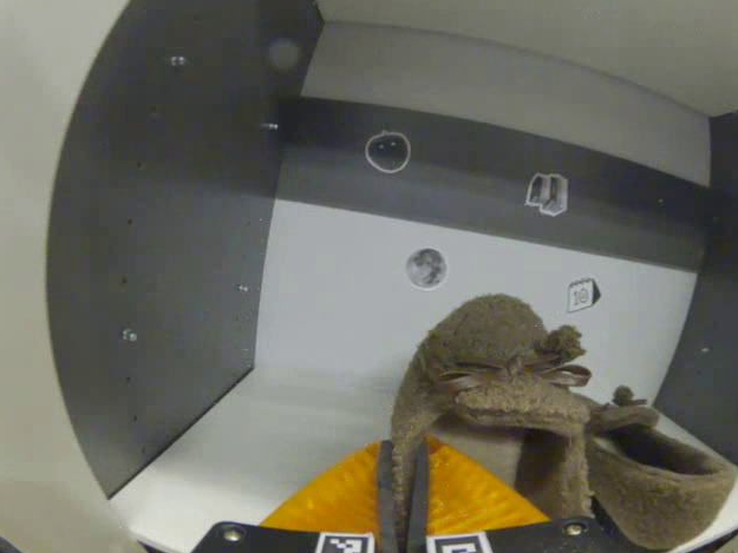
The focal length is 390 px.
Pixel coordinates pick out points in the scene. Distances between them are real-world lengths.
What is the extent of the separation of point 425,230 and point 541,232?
0.408 feet

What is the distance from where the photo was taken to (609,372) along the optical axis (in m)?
0.39

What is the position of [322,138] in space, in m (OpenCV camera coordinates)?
(-0.047, -0.154, 0.348)

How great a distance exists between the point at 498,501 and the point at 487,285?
12.23 inches

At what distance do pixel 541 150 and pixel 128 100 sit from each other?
0.36 meters

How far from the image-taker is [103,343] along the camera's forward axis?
156mm

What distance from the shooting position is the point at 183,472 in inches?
8.60

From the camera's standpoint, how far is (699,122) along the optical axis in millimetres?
304

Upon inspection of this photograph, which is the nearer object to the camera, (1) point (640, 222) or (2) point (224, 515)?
(2) point (224, 515)

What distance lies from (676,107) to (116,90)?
54.5cm

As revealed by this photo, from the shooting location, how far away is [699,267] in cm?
35.2

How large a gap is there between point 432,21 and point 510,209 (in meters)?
0.24

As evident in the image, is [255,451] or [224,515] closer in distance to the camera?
[224,515]

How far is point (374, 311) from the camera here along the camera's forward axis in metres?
0.39

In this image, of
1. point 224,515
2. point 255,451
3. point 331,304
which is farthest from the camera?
point 331,304

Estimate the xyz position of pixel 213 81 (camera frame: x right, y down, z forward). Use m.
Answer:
(-0.097, -0.132, 0.187)

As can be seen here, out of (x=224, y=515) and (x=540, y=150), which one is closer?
(x=224, y=515)

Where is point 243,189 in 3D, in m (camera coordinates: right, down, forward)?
(-0.101, -0.078, 0.283)

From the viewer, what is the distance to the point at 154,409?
212mm

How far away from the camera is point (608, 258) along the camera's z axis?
36.3cm

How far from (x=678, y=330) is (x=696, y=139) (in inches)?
11.33

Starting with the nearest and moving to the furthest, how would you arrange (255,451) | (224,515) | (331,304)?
1. (224,515)
2. (255,451)
3. (331,304)

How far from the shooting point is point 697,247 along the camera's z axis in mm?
348
